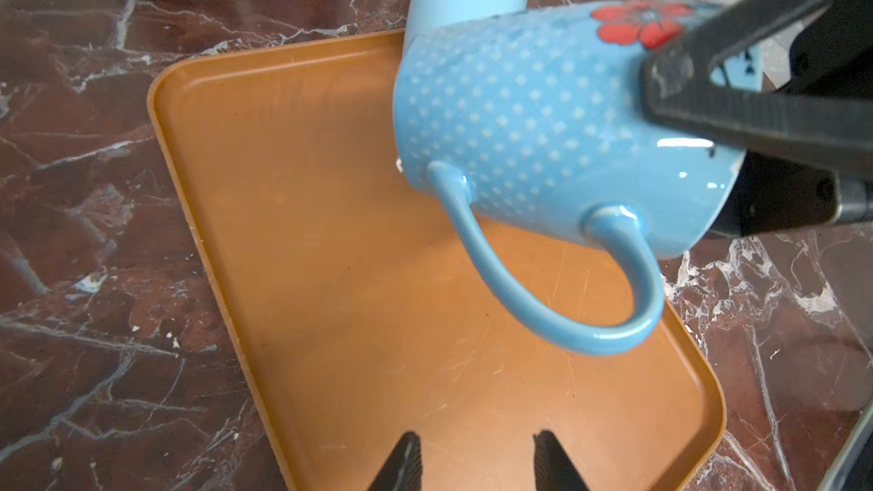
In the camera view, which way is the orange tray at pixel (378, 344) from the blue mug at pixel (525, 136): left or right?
left
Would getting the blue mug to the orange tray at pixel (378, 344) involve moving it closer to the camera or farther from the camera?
farther
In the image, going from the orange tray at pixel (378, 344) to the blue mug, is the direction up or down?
up
